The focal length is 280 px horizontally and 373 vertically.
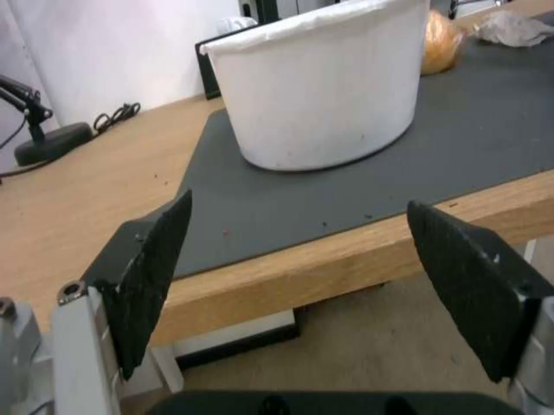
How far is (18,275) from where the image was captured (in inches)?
9.29

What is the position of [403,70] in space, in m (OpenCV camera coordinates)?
(0.101, -0.082, 0.222)

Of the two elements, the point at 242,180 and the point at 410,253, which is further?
the point at 242,180

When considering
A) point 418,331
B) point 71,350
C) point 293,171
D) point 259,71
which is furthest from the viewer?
point 418,331

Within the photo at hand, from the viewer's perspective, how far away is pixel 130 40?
0.712 metres

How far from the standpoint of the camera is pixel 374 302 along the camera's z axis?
1.205 m

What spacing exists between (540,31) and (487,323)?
487 mm

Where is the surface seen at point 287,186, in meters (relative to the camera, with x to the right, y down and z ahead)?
(0.009, -0.014, 0.242)

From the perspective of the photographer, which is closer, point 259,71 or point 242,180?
point 259,71

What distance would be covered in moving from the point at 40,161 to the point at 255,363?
2.866 ft

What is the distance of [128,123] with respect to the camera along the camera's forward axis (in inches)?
26.15

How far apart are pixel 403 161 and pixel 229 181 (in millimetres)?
157

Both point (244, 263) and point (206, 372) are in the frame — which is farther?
point (206, 372)

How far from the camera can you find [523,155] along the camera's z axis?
18.9 cm

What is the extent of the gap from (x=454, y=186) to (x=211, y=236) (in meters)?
0.172

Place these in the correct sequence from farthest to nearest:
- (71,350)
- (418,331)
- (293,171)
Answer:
(418,331) > (293,171) > (71,350)

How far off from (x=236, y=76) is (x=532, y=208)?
207 mm

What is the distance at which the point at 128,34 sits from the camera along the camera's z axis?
2.322 ft

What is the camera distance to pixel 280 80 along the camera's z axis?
0.676 ft

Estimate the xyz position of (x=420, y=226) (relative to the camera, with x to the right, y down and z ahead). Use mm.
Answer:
(59, 6, 113)

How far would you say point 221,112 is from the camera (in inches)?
19.89

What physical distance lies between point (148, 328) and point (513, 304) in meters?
0.105

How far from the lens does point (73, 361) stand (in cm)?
6.0
